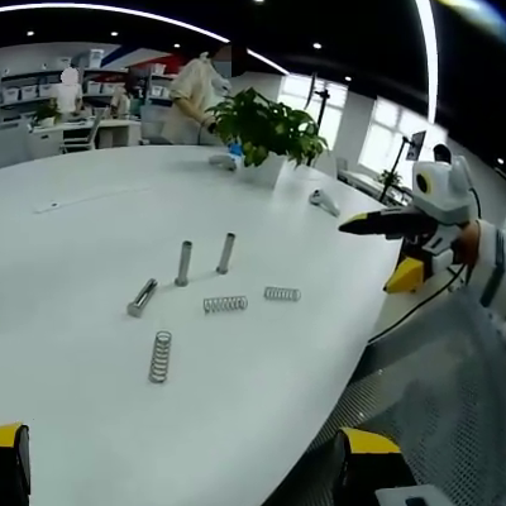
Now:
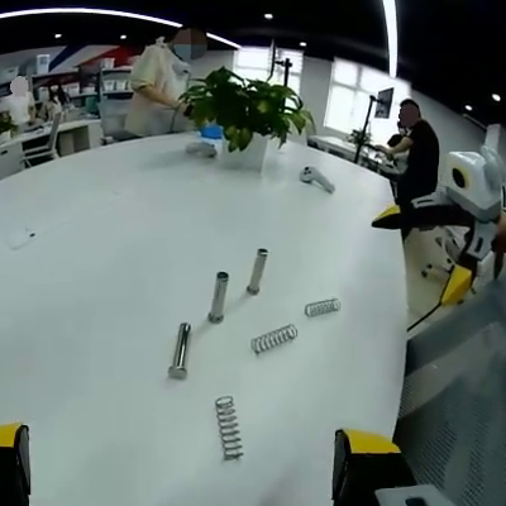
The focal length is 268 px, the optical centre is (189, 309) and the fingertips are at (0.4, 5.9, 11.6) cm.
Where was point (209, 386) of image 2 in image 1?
[157, 327]
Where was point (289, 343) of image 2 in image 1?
[238, 311]
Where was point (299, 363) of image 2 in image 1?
[243, 329]
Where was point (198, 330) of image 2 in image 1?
[163, 287]
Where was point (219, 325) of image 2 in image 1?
[183, 288]
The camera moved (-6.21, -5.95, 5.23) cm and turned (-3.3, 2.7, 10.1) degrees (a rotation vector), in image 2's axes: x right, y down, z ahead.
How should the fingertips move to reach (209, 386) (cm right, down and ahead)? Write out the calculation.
Match in image 1: (157, 327)
Lens distortion: small
Without the rotation = (157, 327) rotated by (3.3, -2.7, -10.1) degrees = (147, 318)
Parallax in y = 318 - 386 = -68 px
Pixels from centre = 318 - 309 = 9 px
Depth = (focal length · move down - pixels from centre · move ahead) / parallax = (268 · (-5.95) - 9 · 5.23) / (-68) = (-1594.6 - 47.07) / (-68) = -1641.67 / (-68) = 24.1 cm
Right of the camera ≈ 1.9 cm
Down from the camera ≈ 7.1 cm
Offset = (right, down, depth) - fingertips = (1.9, 7.1, 24.1) - (0.4, 5.9, 11.6) = (1.5, 1.2, 12.5) cm
Between the fingers? no
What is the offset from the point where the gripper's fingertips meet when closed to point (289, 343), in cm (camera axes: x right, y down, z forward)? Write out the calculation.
Match in image 1: (238, 311)
Lens distortion: small
Without the rotation = (238, 311) rotated by (3.3, -2.7, -10.1) degrees = (223, 288)
Parallax in x = 223 - 289 = -66 px
Pixels from centre = 223 - 189 = 34 px
Depth = (focal length · move right - pixels from centre · move ahead) / parallax = (268 · (-6.21) - 34 · 5.23) / (-66) = (-1664.28 - 177.82) / (-66) = -1842.1 / (-66) = 27.9 cm
Right of the camera ≈ 11.0 cm
Down from the camera ≈ 3.7 cm
Offset = (right, down, depth) - fingertips = (11.0, 3.7, 27.9) - (0.4, 5.9, 11.6) = (10.6, -2.2, 16.3) cm
Between the fingers? no
